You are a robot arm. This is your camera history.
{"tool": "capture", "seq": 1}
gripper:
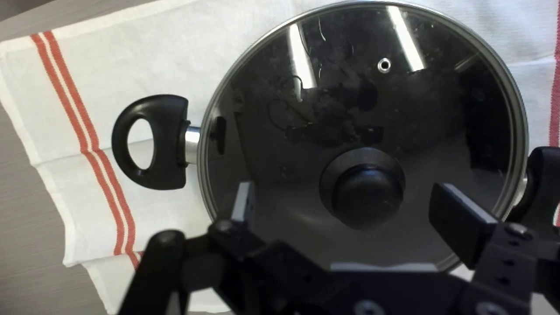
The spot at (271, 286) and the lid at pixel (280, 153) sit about 172 mm from each other.
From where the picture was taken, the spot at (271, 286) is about 90 mm away.
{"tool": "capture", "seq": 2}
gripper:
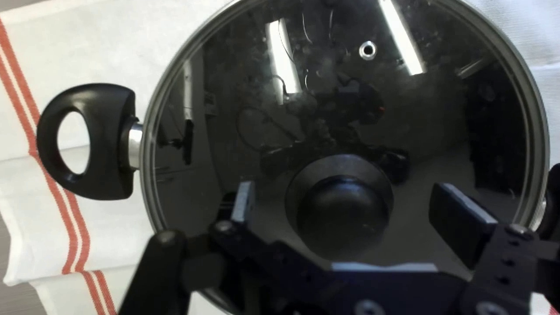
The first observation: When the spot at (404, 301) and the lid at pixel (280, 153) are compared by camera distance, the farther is the lid at pixel (280, 153).
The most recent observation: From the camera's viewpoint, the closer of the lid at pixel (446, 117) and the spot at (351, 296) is the spot at (351, 296).
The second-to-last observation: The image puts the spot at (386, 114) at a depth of 236 mm.
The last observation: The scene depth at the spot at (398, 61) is 180 mm.
